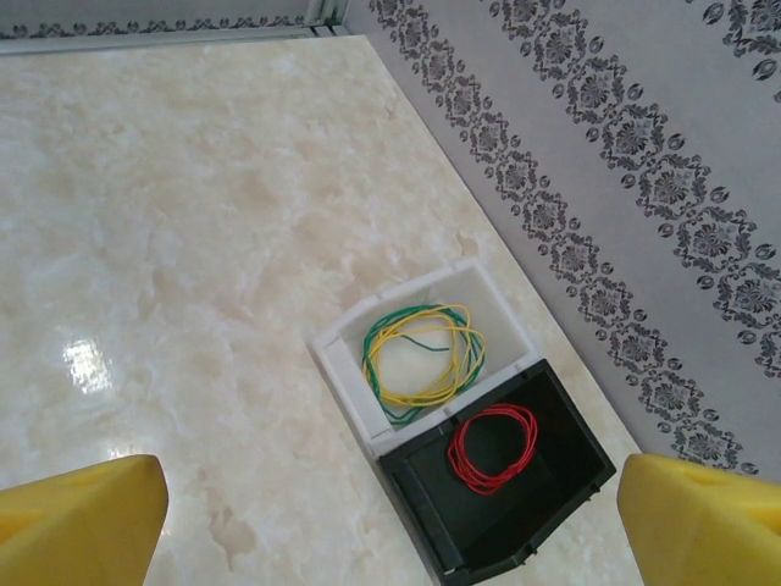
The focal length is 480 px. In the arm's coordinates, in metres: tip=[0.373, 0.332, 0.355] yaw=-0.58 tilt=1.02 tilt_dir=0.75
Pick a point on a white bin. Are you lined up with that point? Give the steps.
White bin: pixel (336, 366)
Where the gripper would land if it went straight down: (233, 550)
Offset right in the image ≈ 0.063 m
Offset up in the image ≈ 0.145 m
Image right, in the arm's axes = (cos(yaw), sin(yaw)) = (cos(-0.58), sin(-0.58)) = (0.836, -0.548)
Image up, in the arm's axes = (-sin(yaw), cos(yaw)) = (0.548, 0.836)
Move = offset right × image right + offset up × image up = 0.063 × (0.836, -0.548) + 0.145 × (0.548, 0.836) = (0.132, 0.087) m
Goal = tip + move = (0.373, 0.332) + (0.132, 0.087) = (0.505, 0.419) m
Length of the move = √(0.132² + 0.087²) = 0.158 m
Lined up (within 0.02 m)? 0.158 ≥ 0.02, so no
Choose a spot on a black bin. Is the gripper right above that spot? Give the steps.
Black bin: pixel (422, 488)
Where the gripper would land if it went straight down: (233, 550)
Offset right in the image ≈ 0.140 m
Offset up in the image ≈ 0.045 m
Image right, in the arm's axes = (cos(yaw), sin(yaw)) = (cos(-0.58), sin(-0.58)) = (0.836, -0.548)
Image up, in the arm's axes = (-sin(yaw), cos(yaw)) = (0.548, 0.836)
Move = offset right × image right + offset up × image up = 0.140 × (0.836, -0.548) + 0.045 × (0.548, 0.836) = (0.142, -0.039) m
Goal = tip + move = (0.373, 0.332) + (0.142, -0.039) = (0.515, 0.293) m
Length of the move = √(0.142² + (-0.039)²) = 0.147 m
Lined up (within 0.02 m)? 0.147 ≥ 0.02, so no
